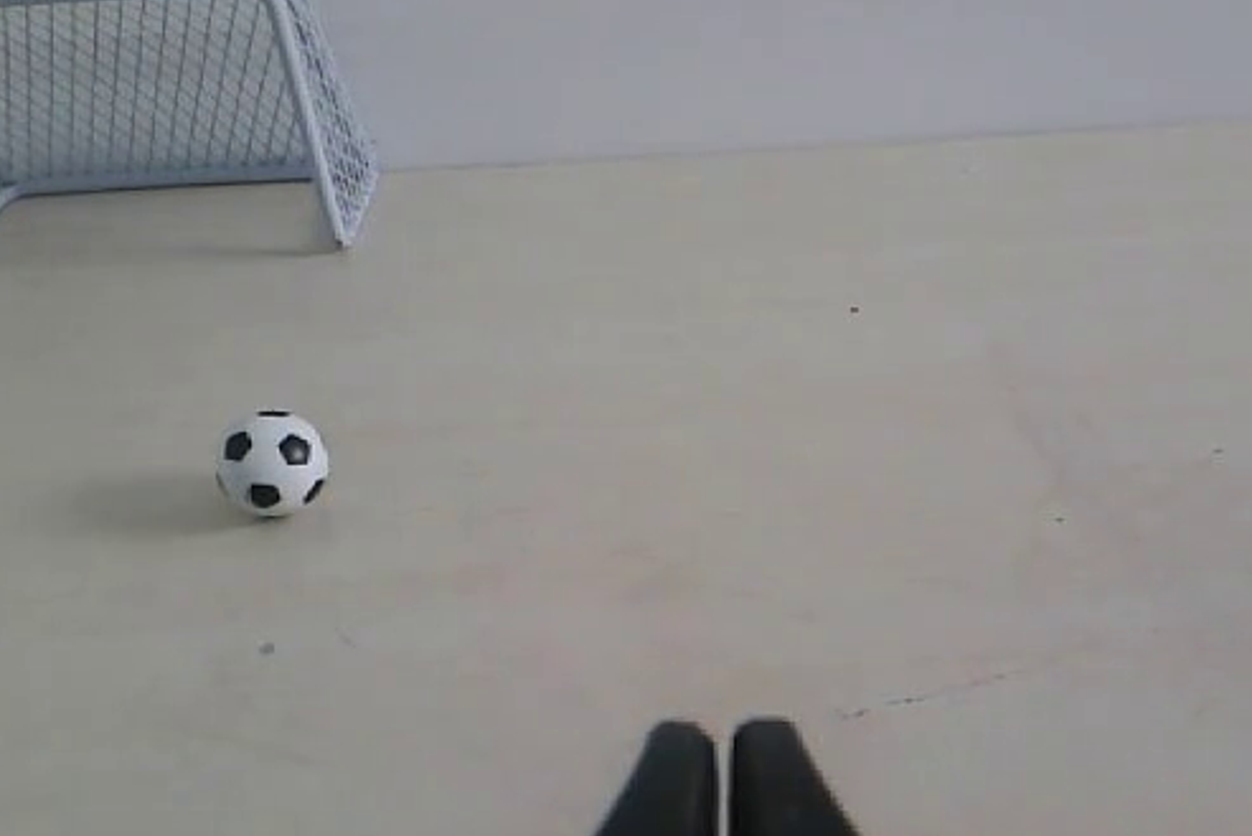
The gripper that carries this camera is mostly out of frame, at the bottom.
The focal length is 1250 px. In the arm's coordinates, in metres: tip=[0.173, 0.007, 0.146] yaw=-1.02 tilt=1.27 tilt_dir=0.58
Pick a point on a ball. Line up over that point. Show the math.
Ball: pixel (270, 451)
Where the gripper would land: below the picture
Error right in the picture ~ -0.160 m
Error up in the picture ~ 0.255 m
Picture right, in the arm's axes = (cos(yaw), sin(yaw)) = (cos(-1.02), sin(-1.02)) = (0.523, -0.852)
Picture up, in the arm's axes = (-sin(yaw), cos(yaw)) = (0.852, 0.523)
Move = error right * picture right + error up * picture up = -0.160 * (0.523, -0.852) + 0.255 * (0.852, 0.523) = (0.134, 0.270) m
Target = tip + move = (0.173, 0.007) + (0.134, 0.270) = (0.307, 0.277) m
Distance to move = sqrt(0.134**2 + 0.270**2) = 0.301 m
Lined up already (within 0.02 m)? 0.301 >= 0.02, so no
